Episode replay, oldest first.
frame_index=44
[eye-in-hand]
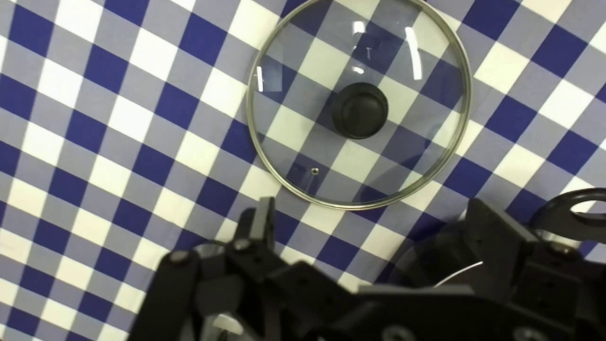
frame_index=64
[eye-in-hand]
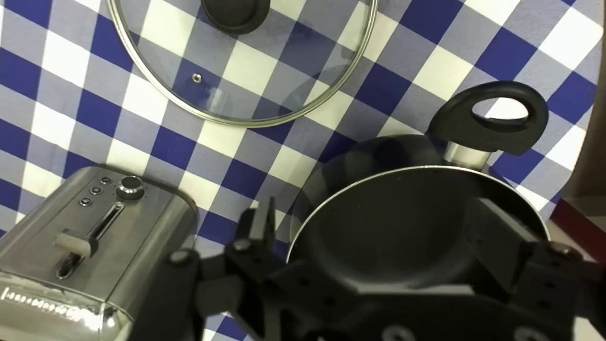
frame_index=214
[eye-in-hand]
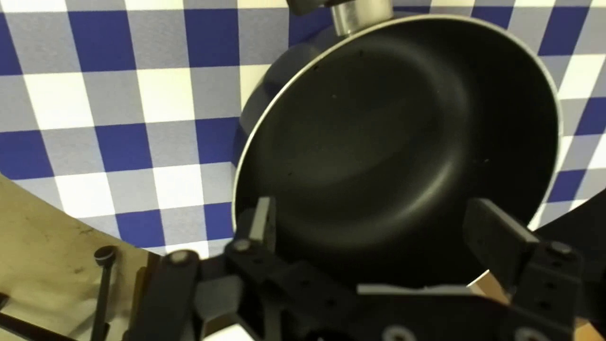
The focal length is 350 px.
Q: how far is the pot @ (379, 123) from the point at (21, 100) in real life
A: Approx. 30.8 centimeters.
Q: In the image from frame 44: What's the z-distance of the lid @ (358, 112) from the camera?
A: Approx. 36.0 centimeters.
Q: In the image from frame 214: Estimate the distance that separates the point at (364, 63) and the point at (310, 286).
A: Approx. 24.8 centimeters.
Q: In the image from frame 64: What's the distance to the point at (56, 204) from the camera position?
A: Approx. 34.2 centimeters.
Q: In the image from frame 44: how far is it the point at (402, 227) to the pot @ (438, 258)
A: Approx. 7.2 centimeters.
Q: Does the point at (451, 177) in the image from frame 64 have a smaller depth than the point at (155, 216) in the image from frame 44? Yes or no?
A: Yes.
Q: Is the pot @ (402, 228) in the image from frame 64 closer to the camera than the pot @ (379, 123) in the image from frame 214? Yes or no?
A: No.
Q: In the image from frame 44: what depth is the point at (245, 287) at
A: Approx. 11.3 centimeters.
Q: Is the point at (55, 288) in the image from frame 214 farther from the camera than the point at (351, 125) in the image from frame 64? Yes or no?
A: Yes.
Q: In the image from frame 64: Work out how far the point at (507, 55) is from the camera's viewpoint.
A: Approx. 35.2 centimeters.
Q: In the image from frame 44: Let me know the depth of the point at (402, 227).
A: Approx. 45.9 centimeters.
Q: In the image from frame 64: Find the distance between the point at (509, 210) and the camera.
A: Approx. 32.3 centimeters.
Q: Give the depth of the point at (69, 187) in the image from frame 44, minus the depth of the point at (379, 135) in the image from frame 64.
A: 6.2 centimeters.
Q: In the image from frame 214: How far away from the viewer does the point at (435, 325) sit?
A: Approx. 8.5 centimeters.
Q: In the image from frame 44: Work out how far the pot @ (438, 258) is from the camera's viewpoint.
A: Approx. 39.6 centimeters.
